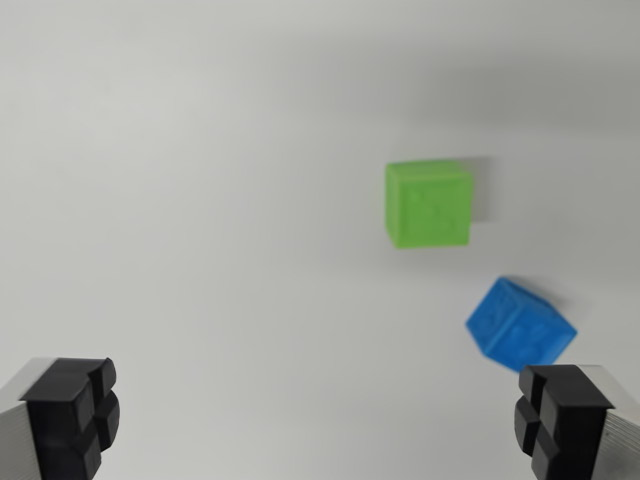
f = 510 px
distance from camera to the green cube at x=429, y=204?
about 37.0 centimeters

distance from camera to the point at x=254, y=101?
about 39.4 centimeters

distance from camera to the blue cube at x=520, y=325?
about 40.5 centimeters

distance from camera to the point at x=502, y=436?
about 49.9 centimeters

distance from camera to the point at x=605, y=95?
about 39.8 centimeters

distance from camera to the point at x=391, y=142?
about 40.6 centimeters

